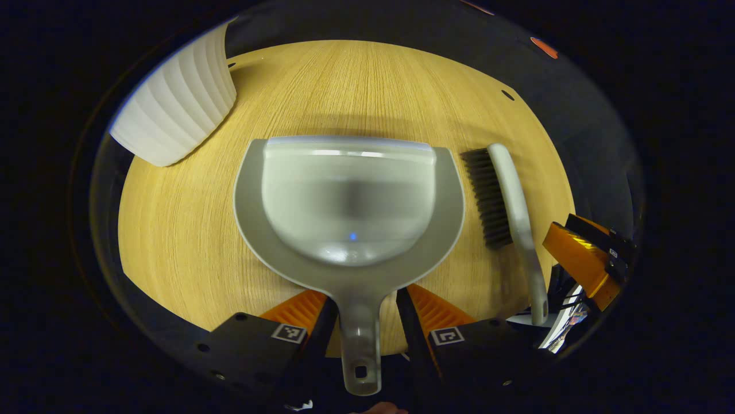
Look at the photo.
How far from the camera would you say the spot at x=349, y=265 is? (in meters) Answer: About 0.130 meters.
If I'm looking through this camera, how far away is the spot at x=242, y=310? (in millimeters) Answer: About 124 millimeters.
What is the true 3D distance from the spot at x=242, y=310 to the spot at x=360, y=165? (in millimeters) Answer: About 195 millimeters.
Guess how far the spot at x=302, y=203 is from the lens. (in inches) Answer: About 5.4 inches.
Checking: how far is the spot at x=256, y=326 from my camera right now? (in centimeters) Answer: About 6.0 centimeters.
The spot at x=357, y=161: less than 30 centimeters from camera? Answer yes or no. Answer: Yes.
